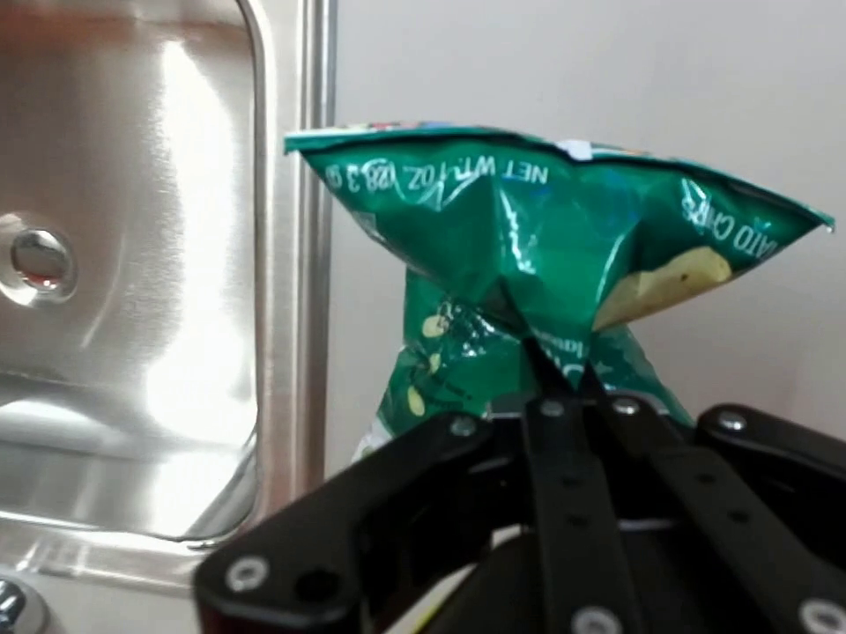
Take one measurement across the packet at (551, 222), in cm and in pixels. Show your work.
True span ~ 4.3 cm
Opposite edges: (532, 337), (566, 141)
Span in pixels = sqrt((566 - 532)**2 + (337 - 141)**2) = 199 px
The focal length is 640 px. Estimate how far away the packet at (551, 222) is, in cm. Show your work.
Depth = focal length * true span / span in pixels = 640 * 4.3 / 199 = 13.8 cm
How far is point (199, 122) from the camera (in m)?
0.38
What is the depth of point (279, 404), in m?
0.31
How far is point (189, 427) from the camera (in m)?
0.43
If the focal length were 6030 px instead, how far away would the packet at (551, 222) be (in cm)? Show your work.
Depth = focal length * true span / span in pixels = 6030 * 4.3 / 199 = 130.3 cm
